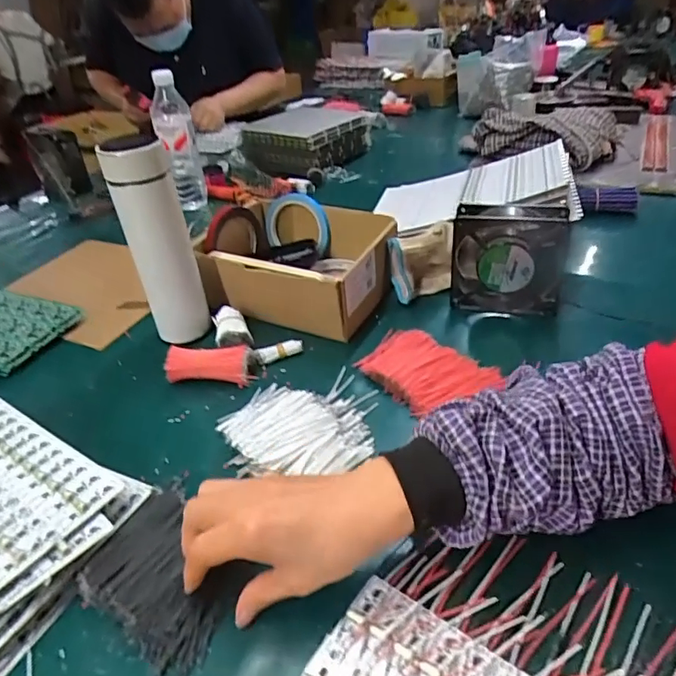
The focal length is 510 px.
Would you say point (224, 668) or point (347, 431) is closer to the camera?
point (224, 668)

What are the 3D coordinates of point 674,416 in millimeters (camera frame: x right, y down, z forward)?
(213, 50, 324)

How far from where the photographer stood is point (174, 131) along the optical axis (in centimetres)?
90.2

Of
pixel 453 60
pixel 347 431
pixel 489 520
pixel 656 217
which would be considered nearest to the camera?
pixel 489 520

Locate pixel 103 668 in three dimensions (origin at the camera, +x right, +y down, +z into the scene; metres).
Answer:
(-0.148, 0.209, 0.323)

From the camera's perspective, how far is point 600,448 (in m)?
0.318

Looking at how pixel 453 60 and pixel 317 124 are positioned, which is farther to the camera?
pixel 453 60

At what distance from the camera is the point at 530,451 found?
1.019 ft

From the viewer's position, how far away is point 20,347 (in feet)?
1.980

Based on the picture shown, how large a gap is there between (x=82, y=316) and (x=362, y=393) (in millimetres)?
397

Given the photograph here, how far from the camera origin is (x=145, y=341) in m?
0.630

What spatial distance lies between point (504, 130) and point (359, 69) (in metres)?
1.165

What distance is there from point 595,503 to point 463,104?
4.453 ft

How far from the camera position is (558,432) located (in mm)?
316

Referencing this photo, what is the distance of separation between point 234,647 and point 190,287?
38.8 centimetres

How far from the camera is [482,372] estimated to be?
50.3 cm

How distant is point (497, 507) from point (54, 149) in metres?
1.112

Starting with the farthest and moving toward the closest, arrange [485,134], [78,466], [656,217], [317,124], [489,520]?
[317,124] → [485,134] → [656,217] → [78,466] → [489,520]

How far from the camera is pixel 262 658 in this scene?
0.324 metres

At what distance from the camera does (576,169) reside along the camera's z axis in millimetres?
917

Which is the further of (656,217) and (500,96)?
(500,96)

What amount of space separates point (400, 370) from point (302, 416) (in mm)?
114

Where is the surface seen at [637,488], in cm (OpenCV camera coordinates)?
(18.9, 9.5, 32.2)
